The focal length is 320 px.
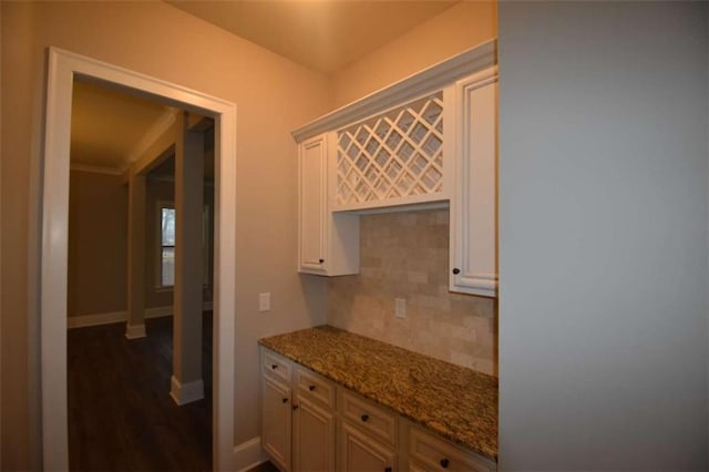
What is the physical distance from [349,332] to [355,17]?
6.88 feet

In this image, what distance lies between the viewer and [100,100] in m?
3.04

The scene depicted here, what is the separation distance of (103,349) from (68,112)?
441 centimetres

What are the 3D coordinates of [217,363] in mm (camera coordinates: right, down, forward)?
(-866, 809, 2004)

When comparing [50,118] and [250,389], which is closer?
[50,118]

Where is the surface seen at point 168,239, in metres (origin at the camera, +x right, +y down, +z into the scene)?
(-3.93, 0.08, 6.70)

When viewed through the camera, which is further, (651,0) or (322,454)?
(322,454)

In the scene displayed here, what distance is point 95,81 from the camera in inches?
62.9

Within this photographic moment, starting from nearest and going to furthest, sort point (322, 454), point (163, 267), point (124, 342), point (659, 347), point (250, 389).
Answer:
point (659, 347)
point (322, 454)
point (250, 389)
point (124, 342)
point (163, 267)

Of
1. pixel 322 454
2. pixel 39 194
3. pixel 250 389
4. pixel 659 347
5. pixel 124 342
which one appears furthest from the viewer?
pixel 124 342

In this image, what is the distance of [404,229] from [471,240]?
2.12ft

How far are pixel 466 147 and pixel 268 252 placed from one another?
4.83 feet

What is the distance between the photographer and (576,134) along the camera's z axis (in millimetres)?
544

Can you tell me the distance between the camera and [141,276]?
5.29 metres

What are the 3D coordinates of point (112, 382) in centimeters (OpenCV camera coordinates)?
(-264, 160, 345)

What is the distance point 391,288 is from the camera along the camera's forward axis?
2100mm

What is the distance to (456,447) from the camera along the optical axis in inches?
45.9

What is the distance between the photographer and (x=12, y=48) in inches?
41.7

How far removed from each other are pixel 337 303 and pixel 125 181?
5.40 m

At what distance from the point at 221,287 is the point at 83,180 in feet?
18.4

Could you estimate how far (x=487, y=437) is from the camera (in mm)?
1118

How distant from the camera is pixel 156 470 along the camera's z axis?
2.15 metres

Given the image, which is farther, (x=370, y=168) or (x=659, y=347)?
(x=370, y=168)
